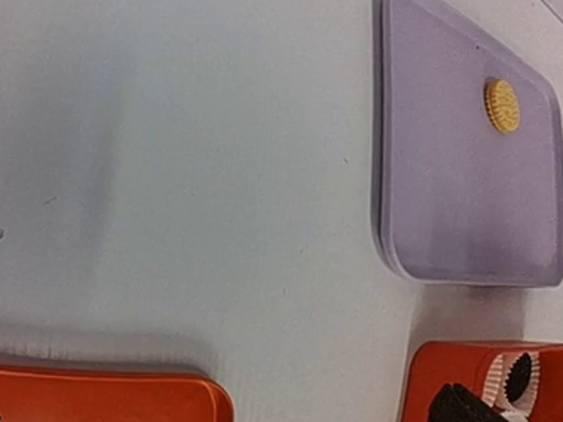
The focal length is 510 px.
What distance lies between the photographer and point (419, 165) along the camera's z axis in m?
0.349

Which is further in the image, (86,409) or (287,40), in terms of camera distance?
(287,40)

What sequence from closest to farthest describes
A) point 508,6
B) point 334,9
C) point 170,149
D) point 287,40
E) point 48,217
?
point 48,217 < point 170,149 < point 287,40 < point 334,9 < point 508,6

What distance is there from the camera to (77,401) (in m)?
0.200

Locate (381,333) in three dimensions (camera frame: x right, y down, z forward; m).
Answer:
(0.065, 0.079, 0.318)

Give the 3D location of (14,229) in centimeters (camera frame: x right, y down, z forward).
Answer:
(-11.0, 0.9, 19.0)

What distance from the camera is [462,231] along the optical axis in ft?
1.241

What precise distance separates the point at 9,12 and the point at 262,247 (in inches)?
6.73

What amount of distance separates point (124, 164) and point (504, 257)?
340 millimetres

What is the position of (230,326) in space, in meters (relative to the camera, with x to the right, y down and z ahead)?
(-0.025, 0.058, 0.251)

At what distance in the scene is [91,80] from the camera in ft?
0.700

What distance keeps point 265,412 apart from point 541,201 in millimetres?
368

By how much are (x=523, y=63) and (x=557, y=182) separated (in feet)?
0.449

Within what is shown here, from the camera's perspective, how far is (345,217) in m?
0.304

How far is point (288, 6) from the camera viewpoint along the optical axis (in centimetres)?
28.9

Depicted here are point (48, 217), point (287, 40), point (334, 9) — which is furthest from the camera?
point (334, 9)

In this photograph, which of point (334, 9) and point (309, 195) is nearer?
point (309, 195)

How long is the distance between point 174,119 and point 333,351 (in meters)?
0.161

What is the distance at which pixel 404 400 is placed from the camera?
331mm

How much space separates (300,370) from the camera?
277 mm

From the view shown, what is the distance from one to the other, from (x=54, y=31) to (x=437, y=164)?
274 mm

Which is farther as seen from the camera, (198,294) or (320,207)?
(320,207)

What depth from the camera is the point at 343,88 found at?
0.311 m
